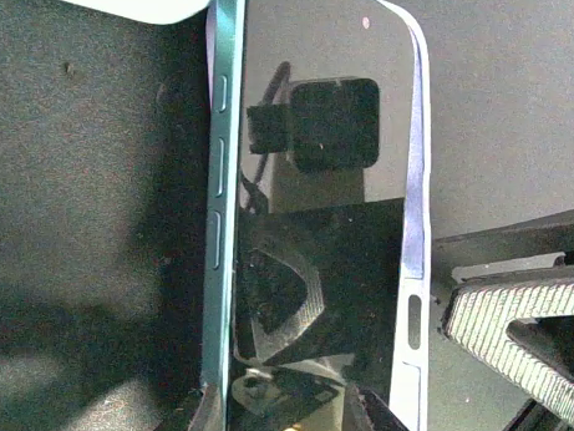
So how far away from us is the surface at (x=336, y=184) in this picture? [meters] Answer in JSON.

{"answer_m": 0.121}

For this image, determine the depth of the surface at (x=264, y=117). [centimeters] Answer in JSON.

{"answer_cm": 10.4}

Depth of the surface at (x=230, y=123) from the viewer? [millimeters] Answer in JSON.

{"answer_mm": 100}

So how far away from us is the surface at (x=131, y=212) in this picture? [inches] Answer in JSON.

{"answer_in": 4.1}

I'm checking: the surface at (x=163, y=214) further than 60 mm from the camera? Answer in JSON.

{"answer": true}

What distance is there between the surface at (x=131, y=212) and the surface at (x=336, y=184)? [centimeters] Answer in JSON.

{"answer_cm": 4.9}

